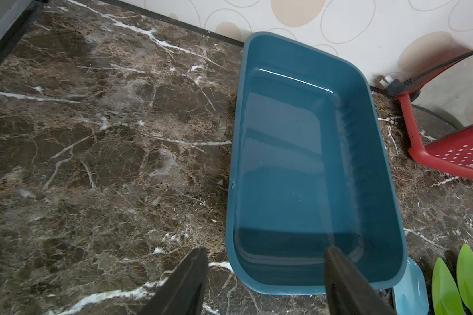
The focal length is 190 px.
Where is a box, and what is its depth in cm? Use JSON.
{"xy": [290, 170], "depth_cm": 32.1}
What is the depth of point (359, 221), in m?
0.321
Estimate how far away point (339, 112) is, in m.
0.404
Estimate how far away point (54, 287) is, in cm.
19.0
